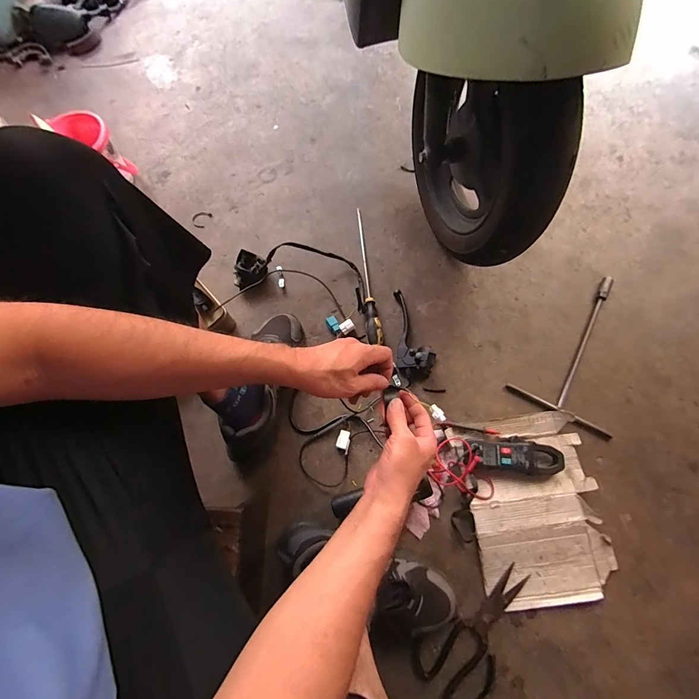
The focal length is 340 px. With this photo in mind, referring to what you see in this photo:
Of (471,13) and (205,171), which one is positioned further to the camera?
(205,171)

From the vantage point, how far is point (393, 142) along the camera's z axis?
2.846ft

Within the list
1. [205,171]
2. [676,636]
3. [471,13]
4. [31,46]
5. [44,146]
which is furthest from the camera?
[31,46]

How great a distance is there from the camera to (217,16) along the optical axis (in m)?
1.040

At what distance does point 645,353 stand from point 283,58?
3.984 ft

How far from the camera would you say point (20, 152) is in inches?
12.10

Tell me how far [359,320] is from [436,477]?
331mm

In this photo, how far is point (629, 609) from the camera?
21.75 inches

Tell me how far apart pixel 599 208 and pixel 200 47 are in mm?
1201

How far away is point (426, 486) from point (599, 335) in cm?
47.5

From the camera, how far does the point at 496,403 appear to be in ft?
2.119

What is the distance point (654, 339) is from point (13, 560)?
0.960 metres

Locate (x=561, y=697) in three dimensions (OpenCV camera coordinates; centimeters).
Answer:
(33.0, 54.0, 53.0)

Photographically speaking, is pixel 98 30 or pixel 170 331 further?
pixel 98 30

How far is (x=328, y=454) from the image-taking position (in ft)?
2.068

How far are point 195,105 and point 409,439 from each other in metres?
1.084

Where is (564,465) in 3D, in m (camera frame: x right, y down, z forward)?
(0.383, 0.206, 0.604)

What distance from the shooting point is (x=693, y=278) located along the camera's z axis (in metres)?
0.717

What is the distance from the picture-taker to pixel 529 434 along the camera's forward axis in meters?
0.624

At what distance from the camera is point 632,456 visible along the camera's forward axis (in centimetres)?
61.1

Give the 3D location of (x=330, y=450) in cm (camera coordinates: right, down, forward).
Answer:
(-3.5, 18.7, 63.1)

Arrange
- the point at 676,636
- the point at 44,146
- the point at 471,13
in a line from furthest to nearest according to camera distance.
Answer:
1. the point at 676,636
2. the point at 471,13
3. the point at 44,146
